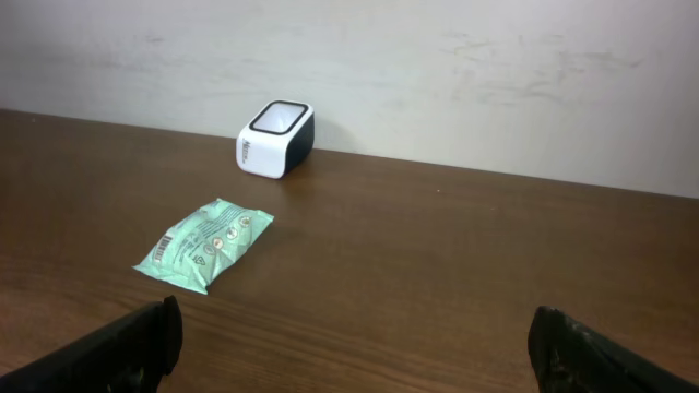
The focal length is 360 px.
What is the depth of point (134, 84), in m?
0.696
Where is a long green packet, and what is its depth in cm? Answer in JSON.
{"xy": [204, 243], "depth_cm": 33.6}
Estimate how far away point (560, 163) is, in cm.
56.6
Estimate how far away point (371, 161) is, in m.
0.619
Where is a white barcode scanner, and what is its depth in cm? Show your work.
Position in the image: (275, 138)
Opposite edges: (247, 170), (311, 106)
Size in pixels = sqrt((311 - 247)**2 + (170 - 106)**2) = 91 px
Physical size ~ 14.5 cm
Depth = focal length * physical size / size in pixels = 360 * 14.5 / 91 = 57.4 cm
